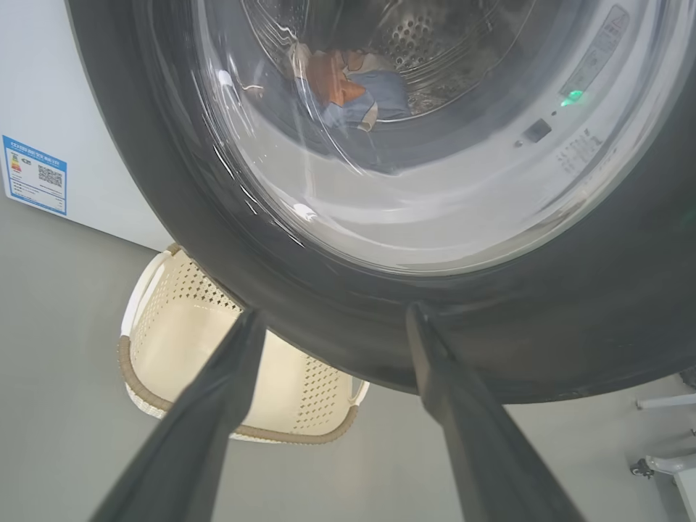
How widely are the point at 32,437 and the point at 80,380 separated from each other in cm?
7.2

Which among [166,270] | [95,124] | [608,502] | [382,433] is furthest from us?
[608,502]

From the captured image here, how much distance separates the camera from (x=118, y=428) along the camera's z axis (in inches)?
16.33

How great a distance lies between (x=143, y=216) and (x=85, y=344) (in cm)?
17.9

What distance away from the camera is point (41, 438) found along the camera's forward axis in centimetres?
36.9

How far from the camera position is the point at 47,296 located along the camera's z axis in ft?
1.457

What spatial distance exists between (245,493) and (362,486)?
182mm

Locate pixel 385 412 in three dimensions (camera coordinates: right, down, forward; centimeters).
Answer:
(6.7, 27.0, 63.6)

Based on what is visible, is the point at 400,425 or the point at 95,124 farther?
the point at 400,425

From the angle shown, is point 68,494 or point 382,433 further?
point 382,433

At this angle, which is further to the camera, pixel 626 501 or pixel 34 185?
pixel 626 501

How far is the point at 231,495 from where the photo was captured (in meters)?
0.439

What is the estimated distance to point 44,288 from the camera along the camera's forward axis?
44.6 cm

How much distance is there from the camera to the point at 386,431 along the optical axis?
615mm

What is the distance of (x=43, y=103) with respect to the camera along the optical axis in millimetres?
317

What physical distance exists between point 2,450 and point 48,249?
0.251 meters

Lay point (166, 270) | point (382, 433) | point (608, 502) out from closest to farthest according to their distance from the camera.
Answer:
point (166, 270) → point (382, 433) → point (608, 502)

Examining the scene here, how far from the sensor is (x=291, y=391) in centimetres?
56.1

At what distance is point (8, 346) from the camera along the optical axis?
0.395 meters

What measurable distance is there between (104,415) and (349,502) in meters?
0.347

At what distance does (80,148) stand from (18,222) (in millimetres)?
210

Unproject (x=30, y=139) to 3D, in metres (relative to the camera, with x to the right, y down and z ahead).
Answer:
(-0.323, -0.124, 0.347)

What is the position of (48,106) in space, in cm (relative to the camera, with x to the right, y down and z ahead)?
(-28.1, -14.6, 31.9)
